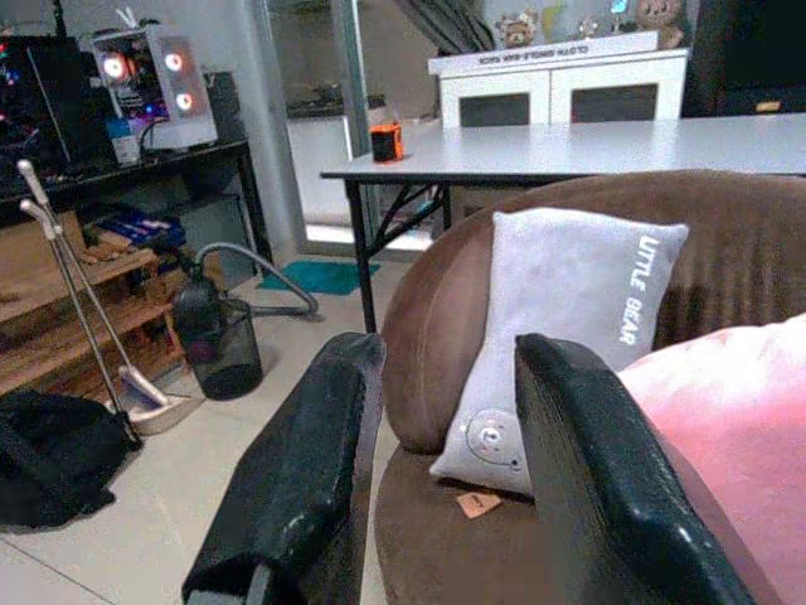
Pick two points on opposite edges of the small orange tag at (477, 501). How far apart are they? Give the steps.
Physical size ≈ 4.5 cm
Opposite edges: (462, 509), (492, 494)
Size in the image = √((492 − 462)² + (509 − 494)²) = 34 px
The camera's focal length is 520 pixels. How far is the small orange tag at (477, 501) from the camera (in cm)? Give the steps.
Distance = focal length × physical size ÷ size in the image = 520 × 4.5 ÷ 34 = 68.8 cm
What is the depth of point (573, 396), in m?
0.073
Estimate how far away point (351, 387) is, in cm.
7.4
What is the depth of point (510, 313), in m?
0.706
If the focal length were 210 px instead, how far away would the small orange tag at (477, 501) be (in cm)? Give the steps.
Distance = focal length × physical size ÷ size in the image = 210 × 4.5 ÷ 34 = 27.8 cm
